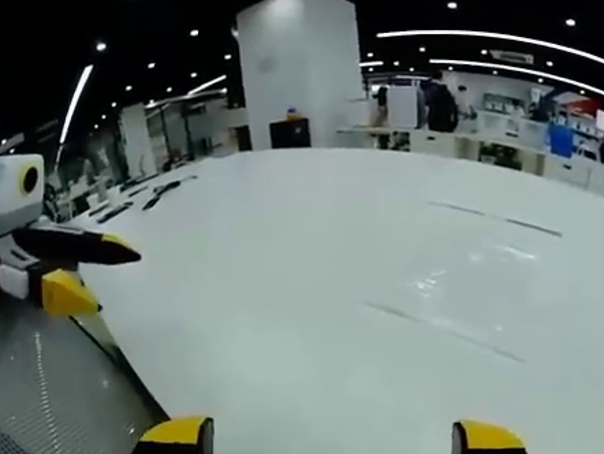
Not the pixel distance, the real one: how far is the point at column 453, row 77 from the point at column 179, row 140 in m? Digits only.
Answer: 6.11
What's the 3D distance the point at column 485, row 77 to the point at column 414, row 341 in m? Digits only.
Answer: 7.56
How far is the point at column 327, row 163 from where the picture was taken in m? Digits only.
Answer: 1.03
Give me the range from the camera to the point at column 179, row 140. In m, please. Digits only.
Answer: 5.95
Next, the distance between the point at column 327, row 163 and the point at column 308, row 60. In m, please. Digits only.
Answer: 2.39
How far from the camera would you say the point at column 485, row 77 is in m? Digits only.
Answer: 5.24
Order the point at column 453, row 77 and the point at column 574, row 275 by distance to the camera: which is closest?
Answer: point at column 574, row 275
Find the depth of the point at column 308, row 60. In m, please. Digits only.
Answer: 2.80
